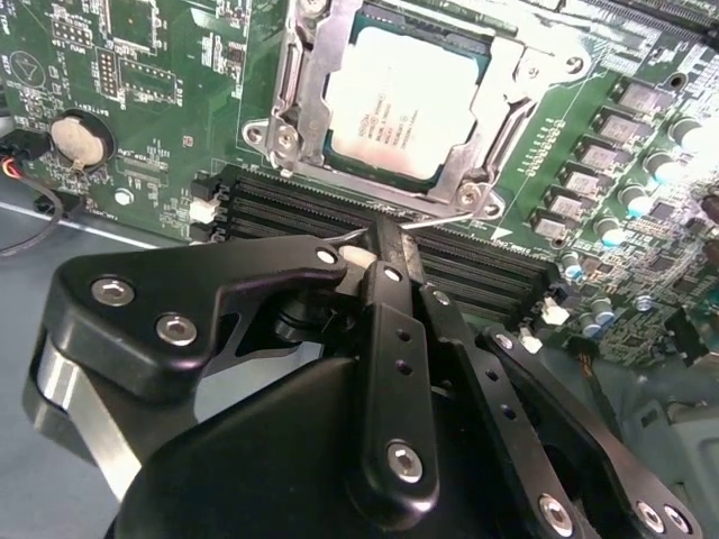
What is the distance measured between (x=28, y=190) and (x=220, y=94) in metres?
0.110

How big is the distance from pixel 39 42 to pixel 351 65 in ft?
0.365

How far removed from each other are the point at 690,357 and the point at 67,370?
0.219 metres

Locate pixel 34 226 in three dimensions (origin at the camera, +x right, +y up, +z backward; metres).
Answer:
(-0.141, 0.018, -0.191)

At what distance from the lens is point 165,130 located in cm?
17.0

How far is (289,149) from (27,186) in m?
0.129

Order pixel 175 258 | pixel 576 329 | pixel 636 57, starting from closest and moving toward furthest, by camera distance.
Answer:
pixel 175 258
pixel 636 57
pixel 576 329

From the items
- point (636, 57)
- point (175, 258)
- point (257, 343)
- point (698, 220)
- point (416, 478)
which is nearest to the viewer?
point (416, 478)

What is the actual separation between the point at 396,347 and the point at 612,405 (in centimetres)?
16.6

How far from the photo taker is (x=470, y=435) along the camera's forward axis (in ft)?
0.274

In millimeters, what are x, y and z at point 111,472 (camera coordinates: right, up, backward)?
(-36, -30, -64)

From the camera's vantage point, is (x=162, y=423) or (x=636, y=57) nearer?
(x=162, y=423)

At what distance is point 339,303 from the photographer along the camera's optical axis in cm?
11.0

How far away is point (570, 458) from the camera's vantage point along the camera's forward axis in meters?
0.095

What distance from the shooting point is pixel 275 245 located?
4.10 inches

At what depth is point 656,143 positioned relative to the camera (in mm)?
151

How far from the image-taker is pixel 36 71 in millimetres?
161

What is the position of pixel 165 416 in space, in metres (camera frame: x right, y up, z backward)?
(-0.029, -0.023, -0.067)

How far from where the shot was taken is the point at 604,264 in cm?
18.5

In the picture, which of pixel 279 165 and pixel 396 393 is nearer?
pixel 396 393

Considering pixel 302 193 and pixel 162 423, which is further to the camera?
pixel 302 193

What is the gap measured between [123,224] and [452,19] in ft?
0.537

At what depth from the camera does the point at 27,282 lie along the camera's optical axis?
0.171 meters
